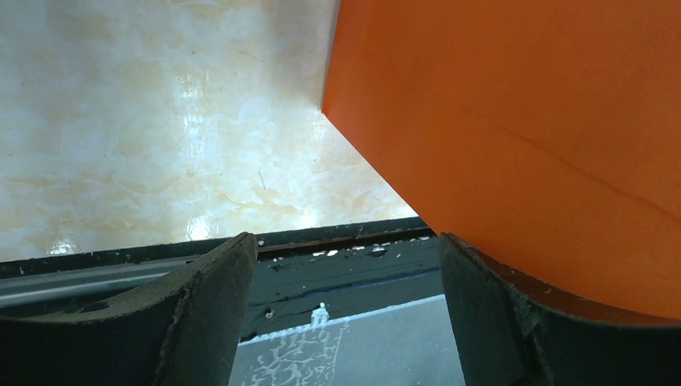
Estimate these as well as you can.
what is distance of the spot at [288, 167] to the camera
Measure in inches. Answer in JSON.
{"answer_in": 12.1}
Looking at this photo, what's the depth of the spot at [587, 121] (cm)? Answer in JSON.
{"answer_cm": 9.6}
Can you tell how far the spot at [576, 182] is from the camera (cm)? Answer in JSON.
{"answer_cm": 10.0}
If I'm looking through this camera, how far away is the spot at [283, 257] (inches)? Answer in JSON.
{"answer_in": 14.3}
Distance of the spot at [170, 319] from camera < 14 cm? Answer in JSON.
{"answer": true}
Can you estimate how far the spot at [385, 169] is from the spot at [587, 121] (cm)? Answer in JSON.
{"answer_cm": 11.2}
